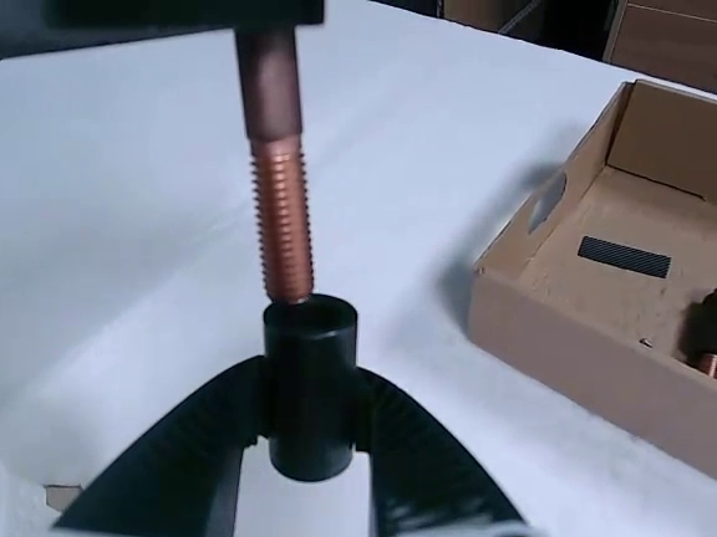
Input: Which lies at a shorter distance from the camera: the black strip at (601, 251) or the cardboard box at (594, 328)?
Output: The cardboard box is in front.
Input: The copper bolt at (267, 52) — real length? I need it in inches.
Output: It's about 2.2 inches long.
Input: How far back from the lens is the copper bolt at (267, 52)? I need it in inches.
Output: Estimated at 3.9 inches.
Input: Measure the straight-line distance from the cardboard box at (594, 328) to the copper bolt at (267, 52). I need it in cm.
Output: The distance is about 21.3 centimetres.
